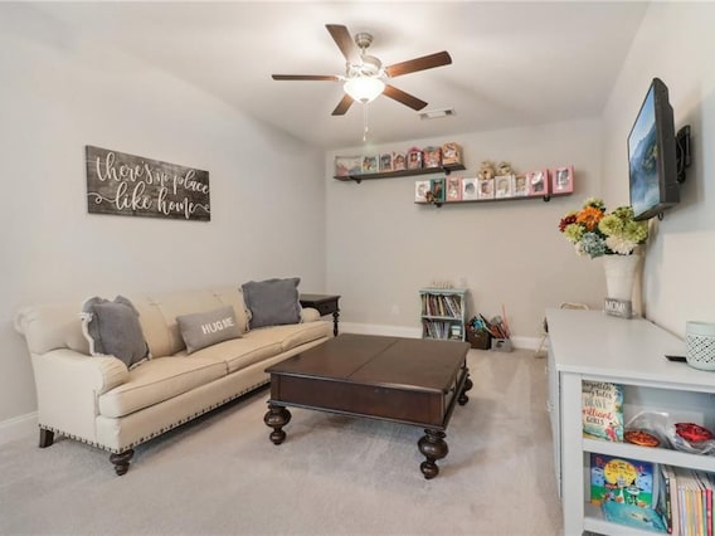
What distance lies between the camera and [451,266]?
4.62 meters

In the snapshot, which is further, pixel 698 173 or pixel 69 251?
pixel 69 251

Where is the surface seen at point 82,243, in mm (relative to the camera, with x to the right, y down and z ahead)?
(-1894, -170, 2612)

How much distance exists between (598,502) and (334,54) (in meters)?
3.06

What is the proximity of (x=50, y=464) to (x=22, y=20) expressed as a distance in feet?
8.58

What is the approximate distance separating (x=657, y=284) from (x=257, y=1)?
2.82 metres

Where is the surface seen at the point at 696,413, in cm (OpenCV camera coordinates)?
(120, 51, 123)

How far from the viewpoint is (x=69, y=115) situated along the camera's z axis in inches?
100.0

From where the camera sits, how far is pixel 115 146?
2.79 m

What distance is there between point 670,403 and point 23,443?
130 inches

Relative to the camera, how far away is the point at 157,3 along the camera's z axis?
2.24 meters

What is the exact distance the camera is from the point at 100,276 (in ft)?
8.90

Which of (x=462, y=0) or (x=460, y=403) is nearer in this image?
(x=462, y=0)

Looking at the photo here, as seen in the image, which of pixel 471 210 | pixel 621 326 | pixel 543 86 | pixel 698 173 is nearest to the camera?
pixel 698 173

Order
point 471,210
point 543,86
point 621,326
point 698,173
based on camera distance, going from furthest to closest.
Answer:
1. point 471,210
2. point 543,86
3. point 621,326
4. point 698,173

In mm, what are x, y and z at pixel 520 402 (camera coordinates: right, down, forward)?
(1222, 1001, 2664)

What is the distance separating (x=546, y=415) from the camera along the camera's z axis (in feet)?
7.95

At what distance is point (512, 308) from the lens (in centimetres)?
430

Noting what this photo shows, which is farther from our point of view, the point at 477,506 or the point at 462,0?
the point at 462,0

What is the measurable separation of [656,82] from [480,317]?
3.21 metres

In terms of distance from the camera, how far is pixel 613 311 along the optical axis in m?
2.23

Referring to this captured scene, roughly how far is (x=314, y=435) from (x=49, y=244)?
2.09m

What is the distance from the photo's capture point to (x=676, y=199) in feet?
4.41
